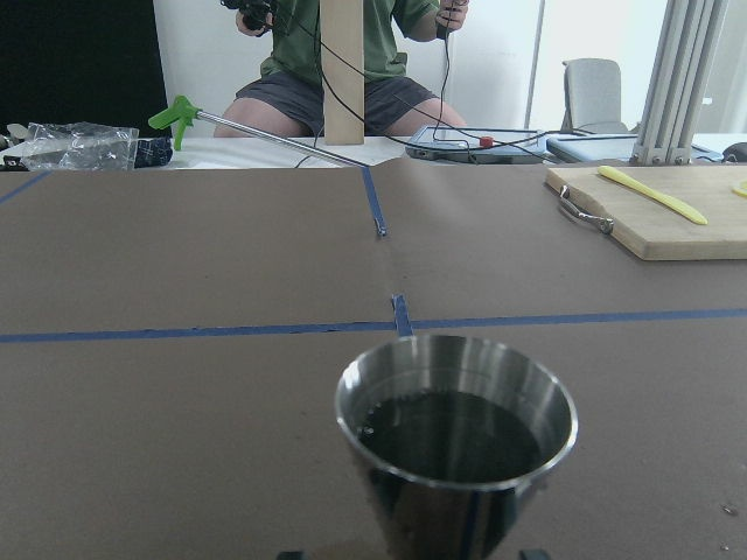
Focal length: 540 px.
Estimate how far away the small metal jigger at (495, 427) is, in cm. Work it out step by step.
Physical size: about 4.6 cm
Opposite edges: (363, 480), (570, 398)
Size in the image = sqrt((570 - 363)^2 + (480 - 398)^2) = 223 px
Depth = focal length * physical size / size in the image = 540 * 4.6 / 223 = 11.1 cm
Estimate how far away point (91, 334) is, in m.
0.35
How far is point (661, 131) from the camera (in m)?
0.70
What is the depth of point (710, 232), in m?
0.47
